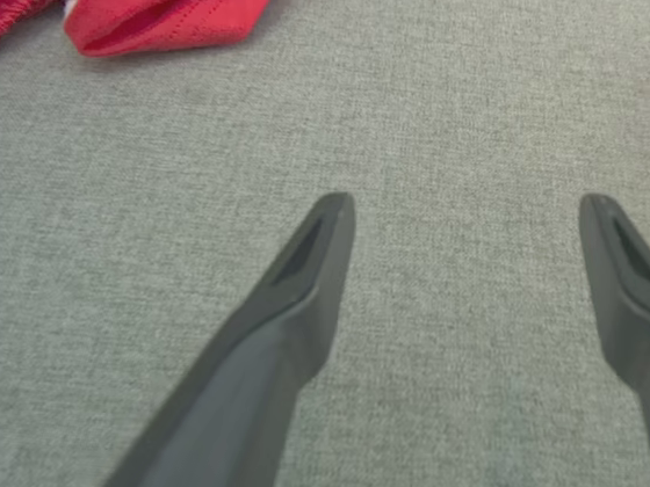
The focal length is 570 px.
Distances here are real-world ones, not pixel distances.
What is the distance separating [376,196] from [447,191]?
21 millimetres

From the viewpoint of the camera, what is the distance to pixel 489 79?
0.19 metres

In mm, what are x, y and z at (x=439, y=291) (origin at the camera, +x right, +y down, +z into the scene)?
(31, 13, 153)

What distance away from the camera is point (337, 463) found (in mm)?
138

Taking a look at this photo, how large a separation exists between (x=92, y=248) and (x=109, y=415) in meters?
0.04

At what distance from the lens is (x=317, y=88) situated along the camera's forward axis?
0.631 feet

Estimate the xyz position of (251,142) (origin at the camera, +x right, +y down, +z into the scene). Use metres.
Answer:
(-0.022, -0.032, 0.182)

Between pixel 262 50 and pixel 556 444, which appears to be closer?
pixel 556 444

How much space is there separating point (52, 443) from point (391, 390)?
0.08 m

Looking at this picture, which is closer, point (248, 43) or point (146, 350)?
point (146, 350)

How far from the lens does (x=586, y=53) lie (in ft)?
0.65

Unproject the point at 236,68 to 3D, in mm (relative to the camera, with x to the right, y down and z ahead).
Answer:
(-30, -60, 199)

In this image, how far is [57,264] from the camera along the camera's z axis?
165 mm

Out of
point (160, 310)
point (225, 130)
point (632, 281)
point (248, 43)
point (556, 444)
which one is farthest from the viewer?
point (248, 43)

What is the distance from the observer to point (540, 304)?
14.9 centimetres

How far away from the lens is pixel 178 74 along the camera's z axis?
19.8 cm

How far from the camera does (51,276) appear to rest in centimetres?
16.4

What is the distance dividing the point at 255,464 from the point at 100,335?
0.304 ft

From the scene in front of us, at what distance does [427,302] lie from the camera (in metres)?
0.15

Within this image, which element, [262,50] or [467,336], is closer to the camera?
[467,336]

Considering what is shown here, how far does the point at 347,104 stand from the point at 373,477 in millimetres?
112

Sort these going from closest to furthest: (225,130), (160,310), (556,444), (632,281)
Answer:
1. (632,281)
2. (556,444)
3. (160,310)
4. (225,130)

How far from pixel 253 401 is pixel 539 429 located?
9.0cm
